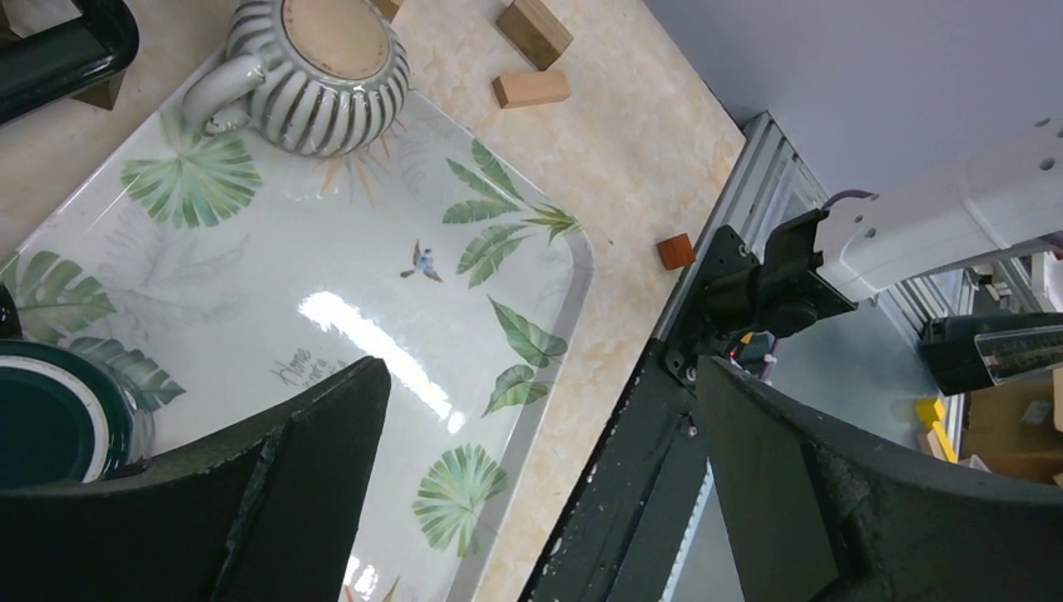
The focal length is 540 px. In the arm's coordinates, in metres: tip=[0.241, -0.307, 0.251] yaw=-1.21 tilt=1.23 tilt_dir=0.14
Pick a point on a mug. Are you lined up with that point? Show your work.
Mug: pixel (307, 82)
Spot straight below the gripper: (341, 422)
Gap right in the image ~ -0.055 m
Gap up in the image ~ 0.174 m
Image right, in the arm's axes = (cos(yaw), sin(yaw)) = (cos(-1.21), sin(-1.21)) = (0.353, -0.936)
Image up, in the arm's axes = (-sin(yaw), cos(yaw)) = (0.936, 0.353)
Move = gap right * image right + gap up * image up = -0.055 * (0.353, -0.936) + 0.174 * (0.936, 0.353) = (0.143, 0.113) m
Target = tip + move = (0.241, -0.307) + (0.143, 0.113) = (0.384, -0.194) m
Distance to move = sqrt(0.143**2 + 0.113**2) = 0.182 m
Lined up (within 0.02 m)? 0.182 >= 0.02, so no
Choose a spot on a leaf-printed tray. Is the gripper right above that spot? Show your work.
Leaf-printed tray: pixel (237, 264)
Spot straight below the gripper: (341, 422)
Gap right in the image ~ -0.071 m
Gap up in the image ~ 0.089 m
Image right, in the arm's axes = (cos(yaw), sin(yaw)) = (cos(-1.21), sin(-1.21)) = (0.353, -0.936)
Image up, in the arm's axes = (-sin(yaw), cos(yaw)) = (0.936, 0.353)
Move = gap right * image right + gap up * image up = -0.071 * (0.353, -0.936) + 0.089 * (0.936, 0.353) = (0.058, 0.098) m
Target = tip + move = (0.241, -0.307) + (0.058, 0.098) = (0.299, -0.209) m
Distance to move = sqrt(0.058**2 + 0.098**2) = 0.114 m
Lined up (within 0.02 m)? 0.114 >= 0.02, so no
